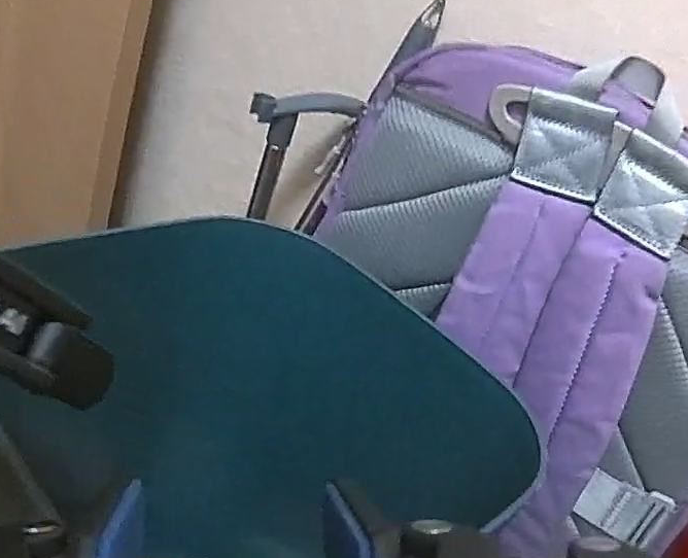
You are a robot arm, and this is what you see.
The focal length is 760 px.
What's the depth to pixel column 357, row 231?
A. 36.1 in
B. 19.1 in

B. 19.1 in

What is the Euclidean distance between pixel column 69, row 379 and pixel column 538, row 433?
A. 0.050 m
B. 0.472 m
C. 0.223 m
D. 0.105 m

C. 0.223 m

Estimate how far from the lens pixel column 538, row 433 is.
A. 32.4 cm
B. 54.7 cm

A. 32.4 cm

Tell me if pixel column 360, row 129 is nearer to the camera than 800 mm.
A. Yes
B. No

A. Yes

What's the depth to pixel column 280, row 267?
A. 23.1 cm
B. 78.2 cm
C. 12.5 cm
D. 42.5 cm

D. 42.5 cm

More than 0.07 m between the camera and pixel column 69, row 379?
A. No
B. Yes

B. Yes

